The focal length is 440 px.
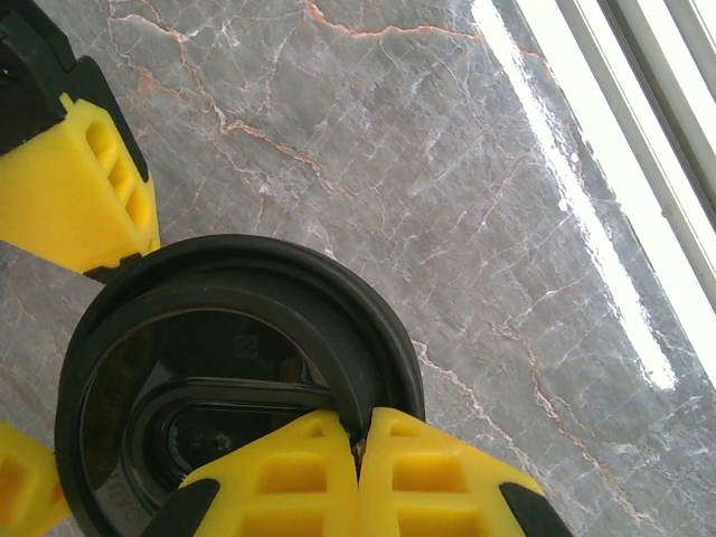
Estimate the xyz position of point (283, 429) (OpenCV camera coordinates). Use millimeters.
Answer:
(-13, 29, 80)

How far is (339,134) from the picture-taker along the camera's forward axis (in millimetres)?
202

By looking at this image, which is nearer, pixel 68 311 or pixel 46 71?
pixel 46 71

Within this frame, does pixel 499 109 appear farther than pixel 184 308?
Yes

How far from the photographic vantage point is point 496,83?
0.634 ft

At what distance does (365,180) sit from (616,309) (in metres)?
0.126

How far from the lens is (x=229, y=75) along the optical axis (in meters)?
0.206

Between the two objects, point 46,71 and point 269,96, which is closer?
point 46,71

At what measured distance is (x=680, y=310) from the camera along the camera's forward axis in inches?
7.48

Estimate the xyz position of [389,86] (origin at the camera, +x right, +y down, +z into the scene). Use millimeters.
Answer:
(17, -83, 198)

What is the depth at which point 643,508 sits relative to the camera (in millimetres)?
198

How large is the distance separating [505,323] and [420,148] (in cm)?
8.9

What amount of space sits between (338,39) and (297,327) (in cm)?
16.6

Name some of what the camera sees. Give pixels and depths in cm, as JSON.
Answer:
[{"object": "black lid", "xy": [224, 358], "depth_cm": 9.6}]

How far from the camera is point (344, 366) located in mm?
80

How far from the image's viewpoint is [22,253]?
0.224 meters

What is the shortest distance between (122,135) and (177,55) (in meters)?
0.104

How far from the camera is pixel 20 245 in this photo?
0.130 meters
